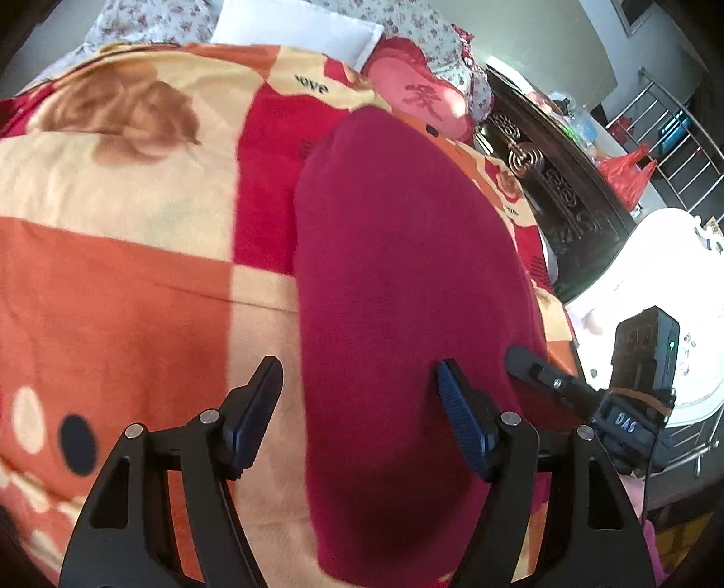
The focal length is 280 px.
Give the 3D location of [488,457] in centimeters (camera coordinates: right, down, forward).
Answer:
(3.6, 4.5, 6.2)

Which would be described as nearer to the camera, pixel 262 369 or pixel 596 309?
pixel 262 369

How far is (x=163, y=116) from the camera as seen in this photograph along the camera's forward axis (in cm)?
16.8

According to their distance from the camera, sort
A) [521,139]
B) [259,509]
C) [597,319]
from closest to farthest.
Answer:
[259,509] < [597,319] < [521,139]

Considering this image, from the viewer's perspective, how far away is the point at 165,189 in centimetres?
12.2

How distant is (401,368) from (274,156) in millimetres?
233

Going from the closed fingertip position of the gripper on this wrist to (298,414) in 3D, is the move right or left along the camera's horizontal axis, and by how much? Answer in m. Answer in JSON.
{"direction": "left", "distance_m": 0.029}

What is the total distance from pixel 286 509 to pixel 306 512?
1.0 centimetres

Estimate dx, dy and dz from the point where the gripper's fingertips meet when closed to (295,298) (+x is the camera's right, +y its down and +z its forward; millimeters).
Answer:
(-32, -33, 10)

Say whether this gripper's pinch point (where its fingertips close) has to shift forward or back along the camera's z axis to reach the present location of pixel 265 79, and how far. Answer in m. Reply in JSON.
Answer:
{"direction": "forward", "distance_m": 0.121}

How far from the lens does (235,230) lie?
13.5cm

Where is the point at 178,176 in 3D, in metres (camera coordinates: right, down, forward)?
(-0.106, -0.070, 0.129)

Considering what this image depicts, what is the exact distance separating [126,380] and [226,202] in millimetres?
106

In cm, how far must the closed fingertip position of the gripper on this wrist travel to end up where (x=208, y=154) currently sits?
17.0

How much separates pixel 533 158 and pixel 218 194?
1.159 meters

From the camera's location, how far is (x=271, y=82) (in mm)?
258

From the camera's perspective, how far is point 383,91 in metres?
0.576

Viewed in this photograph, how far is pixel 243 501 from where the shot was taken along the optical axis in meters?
0.093

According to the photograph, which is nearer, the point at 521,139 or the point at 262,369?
the point at 262,369

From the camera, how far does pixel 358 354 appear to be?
0.111 m

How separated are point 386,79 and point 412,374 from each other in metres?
0.752

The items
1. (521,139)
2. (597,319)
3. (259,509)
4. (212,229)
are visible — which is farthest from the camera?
(521,139)

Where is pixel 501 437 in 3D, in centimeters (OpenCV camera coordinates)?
(4.2, 4.2, 6.6)

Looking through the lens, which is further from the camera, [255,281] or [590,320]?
[590,320]

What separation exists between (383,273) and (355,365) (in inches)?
1.69

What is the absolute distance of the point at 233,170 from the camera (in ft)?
0.492

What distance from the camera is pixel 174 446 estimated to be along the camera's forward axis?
6.1 centimetres
